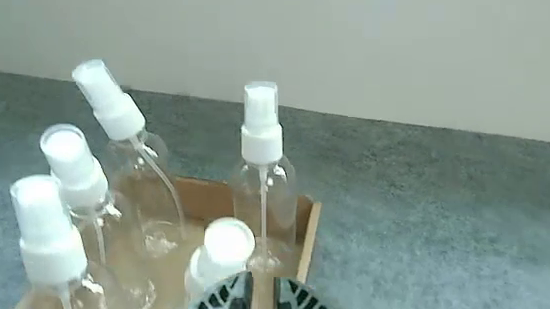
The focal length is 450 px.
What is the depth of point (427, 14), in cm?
37.9
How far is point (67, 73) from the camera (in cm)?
48.7
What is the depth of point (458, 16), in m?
0.376
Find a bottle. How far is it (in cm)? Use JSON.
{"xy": [138, 152], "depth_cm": 27.0}
